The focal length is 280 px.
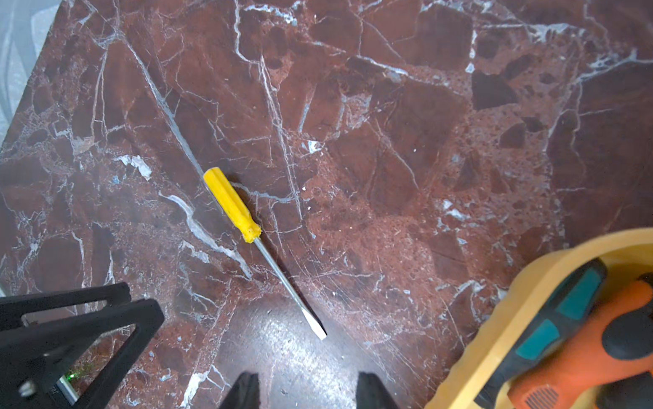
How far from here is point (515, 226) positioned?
19.4 centimetres

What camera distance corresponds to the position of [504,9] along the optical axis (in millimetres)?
207

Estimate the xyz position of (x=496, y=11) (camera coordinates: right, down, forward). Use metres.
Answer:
(0.114, -0.121, 0.209)

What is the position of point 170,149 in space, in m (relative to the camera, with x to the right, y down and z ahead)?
(-0.154, -0.049, 0.271)

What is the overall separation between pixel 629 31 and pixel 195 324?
36.5cm

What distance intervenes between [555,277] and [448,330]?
86mm

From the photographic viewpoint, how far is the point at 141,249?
0.887ft

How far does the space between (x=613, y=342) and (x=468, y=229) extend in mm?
85

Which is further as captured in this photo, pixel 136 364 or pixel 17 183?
pixel 17 183

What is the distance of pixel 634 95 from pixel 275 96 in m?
0.236

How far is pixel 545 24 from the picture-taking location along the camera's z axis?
20.1cm

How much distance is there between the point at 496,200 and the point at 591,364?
0.095 meters

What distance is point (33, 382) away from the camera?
110mm

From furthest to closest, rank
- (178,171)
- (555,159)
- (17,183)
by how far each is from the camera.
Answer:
(17,183), (178,171), (555,159)

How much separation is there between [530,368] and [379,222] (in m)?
0.121

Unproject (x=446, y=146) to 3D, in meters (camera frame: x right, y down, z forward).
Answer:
(0.083, -0.037, 0.209)

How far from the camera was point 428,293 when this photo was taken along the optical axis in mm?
203

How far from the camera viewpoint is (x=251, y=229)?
0.739ft

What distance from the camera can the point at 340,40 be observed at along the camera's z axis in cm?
23.5

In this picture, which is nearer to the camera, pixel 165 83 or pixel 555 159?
pixel 555 159

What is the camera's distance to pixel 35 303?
0.562 ft

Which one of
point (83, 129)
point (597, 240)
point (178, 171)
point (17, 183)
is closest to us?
point (597, 240)
